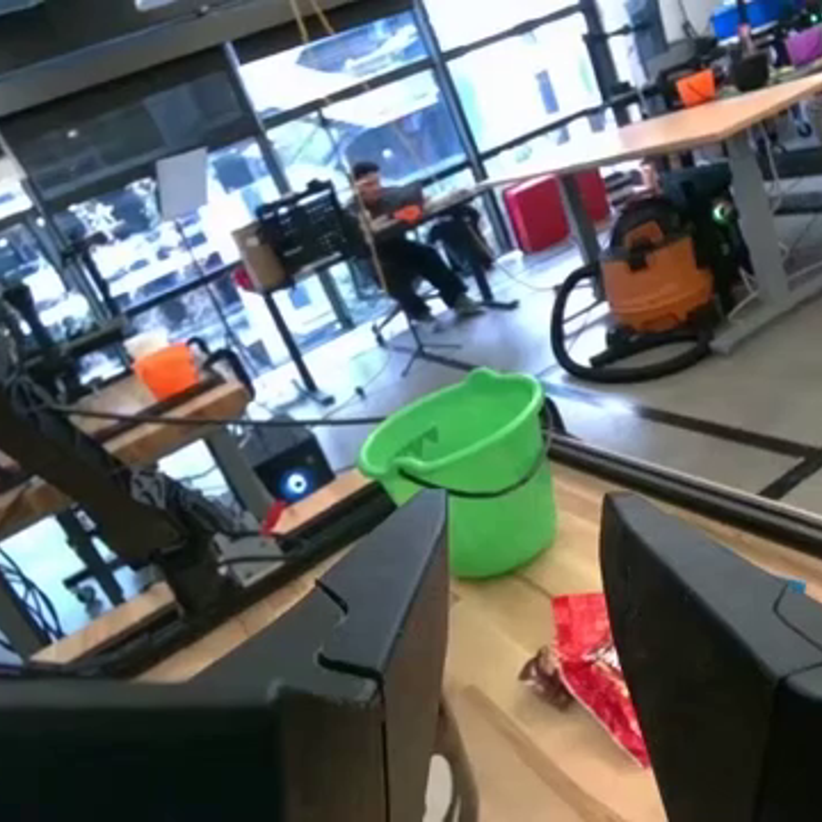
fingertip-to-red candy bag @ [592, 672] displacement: right 0.062 m, down 0.256 m, forward 0.272 m
